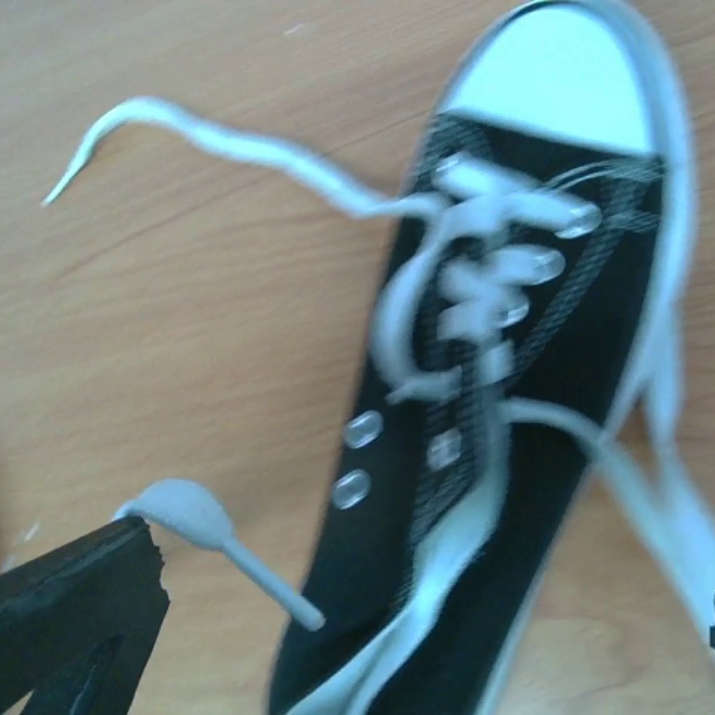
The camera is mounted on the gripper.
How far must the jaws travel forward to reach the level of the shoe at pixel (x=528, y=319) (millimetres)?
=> 88
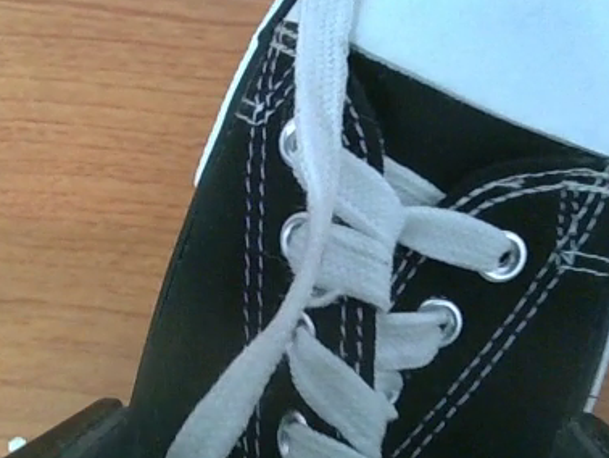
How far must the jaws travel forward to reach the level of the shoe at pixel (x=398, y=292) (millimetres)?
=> 21
